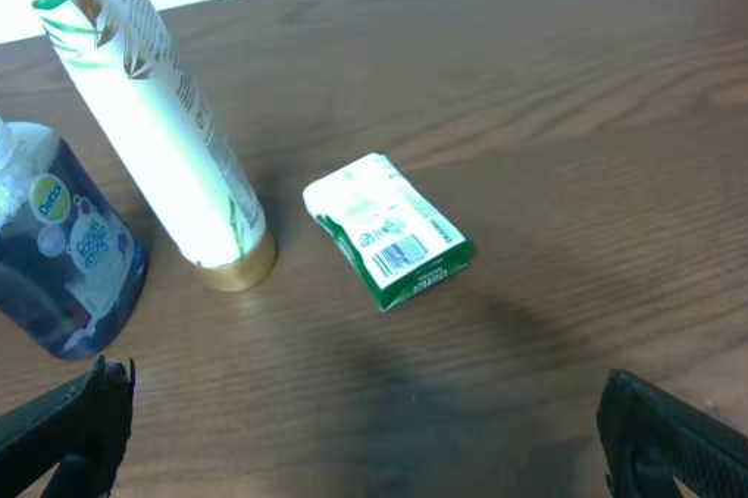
Q: Suppose someone nudged the gold cap @ (235,276) closer to the gripper. In the camera's view, would it shift right or left?
A: right
Q: After swapping the positions of the gold cap @ (235,276) and the bottle @ (12,225) in an editor, which side of the bottle @ (12,225) is the gold cap @ (235,276) on, left or right?
A: left
